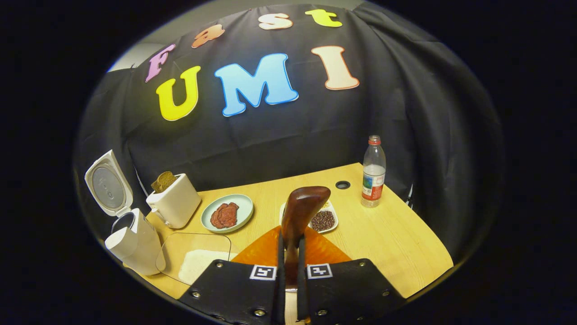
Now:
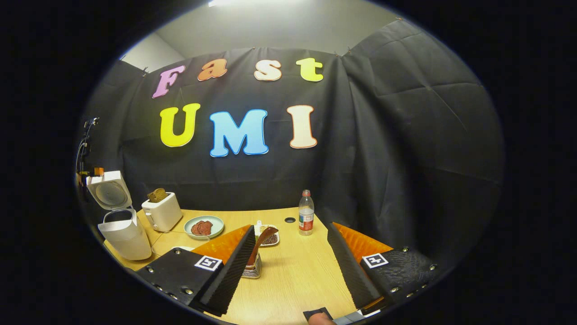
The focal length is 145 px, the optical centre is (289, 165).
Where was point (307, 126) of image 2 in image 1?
[342, 65]
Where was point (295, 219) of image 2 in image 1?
[349, 183]
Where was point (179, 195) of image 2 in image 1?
[193, 175]
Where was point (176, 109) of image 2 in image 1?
[172, 80]
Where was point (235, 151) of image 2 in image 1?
[255, 104]
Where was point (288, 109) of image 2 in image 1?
[313, 50]
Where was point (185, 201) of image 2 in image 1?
[202, 180]
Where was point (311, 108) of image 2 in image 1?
[341, 48]
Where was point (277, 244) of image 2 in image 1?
[337, 228]
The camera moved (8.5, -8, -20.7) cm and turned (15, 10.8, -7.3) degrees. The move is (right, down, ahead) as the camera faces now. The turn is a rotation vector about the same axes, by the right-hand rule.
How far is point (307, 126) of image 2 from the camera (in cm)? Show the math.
Same point in image 1: (342, 65)
Lens distortion: too large to triangulate
Depth by eye ≈ 89.1 cm
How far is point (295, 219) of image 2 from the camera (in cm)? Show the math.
Same point in image 1: (349, 183)
Lens distortion: too large to triangulate
Depth by eye ≈ 71.8 cm
